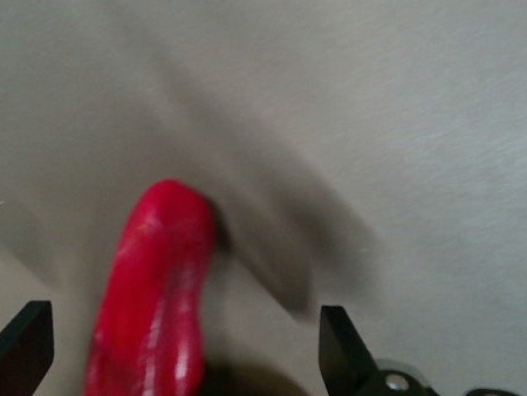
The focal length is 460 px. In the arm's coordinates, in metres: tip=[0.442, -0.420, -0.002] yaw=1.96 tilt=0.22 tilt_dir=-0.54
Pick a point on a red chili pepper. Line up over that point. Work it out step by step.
Red chili pepper: at (151, 323)
Spot straight below the gripper: (187, 331)
Gap right in the image: about -0.003 m
Gap up in the image: about 0.021 m
Image right, in the arm's axes = (cos(yaw), sin(yaw)) = (cos(1.96), sin(1.96)) = (-0.379, 0.925)
Image up, in the arm's axes = (-sin(yaw), cos(yaw)) = (-0.925, -0.379)
Move = gap right * image right + gap up * image up = -0.003 * (-0.379, 0.925) + 0.021 * (-0.925, -0.379) = (-0.018, -0.011) m
Target = tip + move = (0.442, -0.420) + (-0.018, -0.011) = (0.424, -0.431) m
Length of the move = sqrt((-0.018)^2 + (-0.011)^2) = 0.021 m
Already lined up (within 0.02 m)? 0.021 >= 0.02, so no
